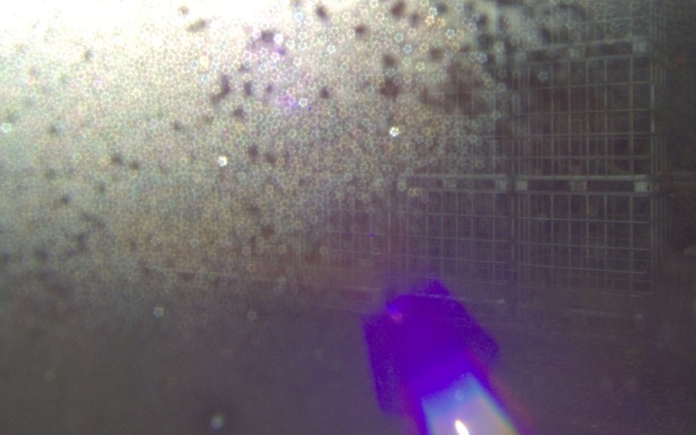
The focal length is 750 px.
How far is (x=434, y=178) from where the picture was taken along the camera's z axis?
289 inches

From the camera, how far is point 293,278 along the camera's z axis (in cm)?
848

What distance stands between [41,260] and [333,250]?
17.9 feet

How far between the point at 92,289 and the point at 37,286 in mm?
879

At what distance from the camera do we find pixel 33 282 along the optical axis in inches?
368

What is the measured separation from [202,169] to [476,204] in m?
4.22

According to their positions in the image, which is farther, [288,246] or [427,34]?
[288,246]

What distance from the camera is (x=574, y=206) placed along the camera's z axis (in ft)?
26.8

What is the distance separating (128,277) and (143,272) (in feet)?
0.80

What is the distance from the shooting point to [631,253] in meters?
7.81

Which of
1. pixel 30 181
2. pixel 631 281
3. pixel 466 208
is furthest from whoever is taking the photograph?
pixel 30 181

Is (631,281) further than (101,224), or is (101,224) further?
(101,224)

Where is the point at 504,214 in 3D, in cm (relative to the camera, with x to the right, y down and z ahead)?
(175, -4, 845)

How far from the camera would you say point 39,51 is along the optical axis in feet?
70.9

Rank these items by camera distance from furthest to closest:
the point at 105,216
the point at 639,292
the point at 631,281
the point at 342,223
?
the point at 105,216, the point at 342,223, the point at 631,281, the point at 639,292

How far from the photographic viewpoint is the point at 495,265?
845 centimetres

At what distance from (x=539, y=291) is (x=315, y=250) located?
290 cm

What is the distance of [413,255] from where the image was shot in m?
8.39

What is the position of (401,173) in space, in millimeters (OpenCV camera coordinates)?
(641, -522, 9010)

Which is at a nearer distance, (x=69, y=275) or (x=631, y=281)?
(x=631, y=281)

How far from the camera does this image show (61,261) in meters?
11.0

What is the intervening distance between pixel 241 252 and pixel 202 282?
73 centimetres

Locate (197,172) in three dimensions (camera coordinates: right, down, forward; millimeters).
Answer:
(-2195, -638, 10787)
